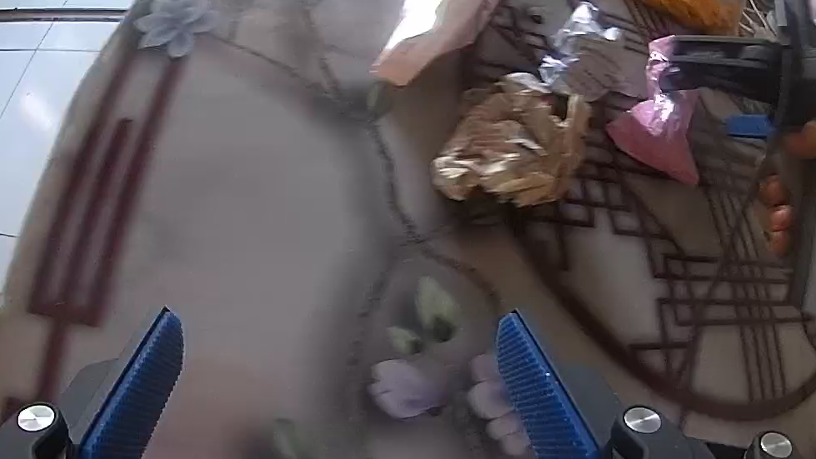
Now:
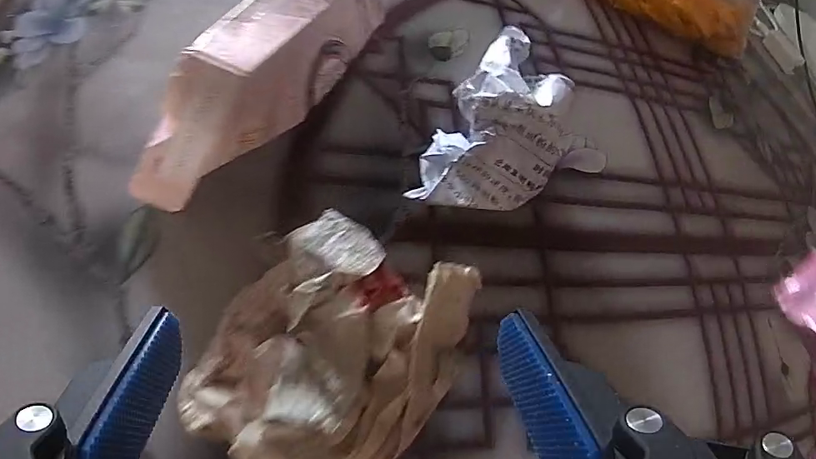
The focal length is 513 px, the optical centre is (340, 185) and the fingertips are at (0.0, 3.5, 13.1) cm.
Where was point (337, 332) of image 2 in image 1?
[539, 115]
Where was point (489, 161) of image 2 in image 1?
[580, 70]
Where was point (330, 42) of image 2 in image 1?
[485, 0]
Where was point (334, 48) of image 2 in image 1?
[486, 4]
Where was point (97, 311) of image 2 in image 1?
[360, 136]
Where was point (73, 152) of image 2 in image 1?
[321, 48]
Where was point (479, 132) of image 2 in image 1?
[574, 54]
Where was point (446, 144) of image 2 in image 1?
[552, 63]
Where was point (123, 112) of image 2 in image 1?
[350, 29]
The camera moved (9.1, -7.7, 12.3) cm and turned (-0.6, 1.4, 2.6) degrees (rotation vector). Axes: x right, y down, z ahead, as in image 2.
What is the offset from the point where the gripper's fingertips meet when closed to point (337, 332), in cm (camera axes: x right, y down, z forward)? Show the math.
Match in image 1: (539, 115)
Lens distortion: small
With the camera's turn undone = (539, 115) rotated by (0.6, -1.4, -2.6) degrees = (522, 102)
Shift in y = 102 - 332 = -230 px
Pixels from centre = 102 - 185 = -83 px
Depth = (focal length · move down - pixels from centre · move ahead) / shift = (513 · (-7.7) - (-83) · 12.3) / (-230) = (-3950.1 - (-1020.9)) / (-230) = -2929.2 / (-230) = 12.7 cm
Right of the camera ≈ -0.1 cm
Down from the camera ≈ 3.8 cm
From the fingertips = (right, down, depth) - fingertips = (-0.1, 3.8, 12.7) - (0.0, 3.5, 13.1) = (-0.1, 0.3, -0.4) cm
Between the fingers? yes
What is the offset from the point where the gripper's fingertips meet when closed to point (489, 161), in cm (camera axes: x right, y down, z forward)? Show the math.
Match in image 1: (580, 70)
Lens distortion: too large to triangulate
Depth by eye ≈ 18.8 cm
Right of the camera = (x - centre x) · depth / focal length = (489 - 340) · 18.8 / 513 = 5.5 cm
Down from the camera = (y - centre y) · depth / focal length = (161 - 185) · 18.8 / 513 = -0.9 cm
From the fingertips = (right, down, depth) - fingertips = (5.5, -0.9, 18.8) - (0.0, 3.5, 13.1) = (5.5, -4.4, 5.7) cm
Between the fingers? no
